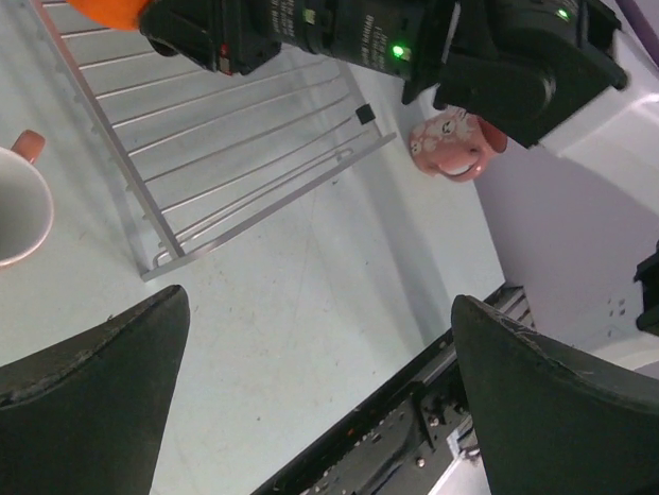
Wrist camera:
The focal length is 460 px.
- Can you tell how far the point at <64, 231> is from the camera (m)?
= 0.339
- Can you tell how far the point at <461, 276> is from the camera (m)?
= 0.734
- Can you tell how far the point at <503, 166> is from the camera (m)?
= 0.831
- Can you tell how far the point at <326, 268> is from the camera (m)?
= 0.527
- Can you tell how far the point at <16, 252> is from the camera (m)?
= 0.259
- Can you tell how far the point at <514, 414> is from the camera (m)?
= 0.100
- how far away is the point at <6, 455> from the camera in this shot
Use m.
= 0.064
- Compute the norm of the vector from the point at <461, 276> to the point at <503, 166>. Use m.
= 0.241
